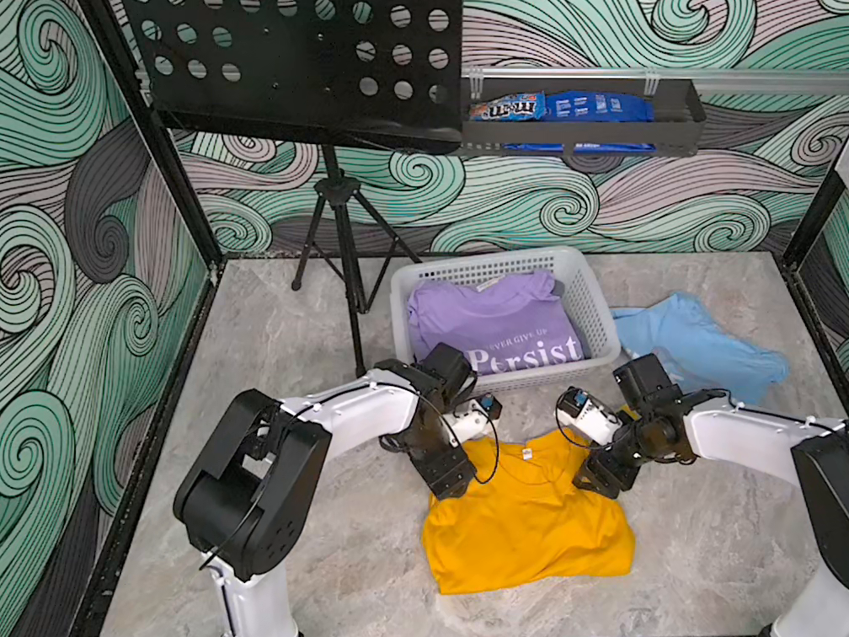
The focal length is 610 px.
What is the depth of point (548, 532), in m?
0.86
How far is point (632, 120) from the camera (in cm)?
93.0
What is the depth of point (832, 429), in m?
0.53
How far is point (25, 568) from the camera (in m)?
0.76
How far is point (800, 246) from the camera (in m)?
1.23
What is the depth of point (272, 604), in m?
0.58
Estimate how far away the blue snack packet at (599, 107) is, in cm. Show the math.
Endpoints: (545, 106), (653, 108)
Real size ≈ 16.9 cm
Size in the image = √((653 - 545)² + (108 - 106)²) = 108 px
Depth = focal length × real size / size in the image = 610 × 16.9 / 108 = 95.5 cm
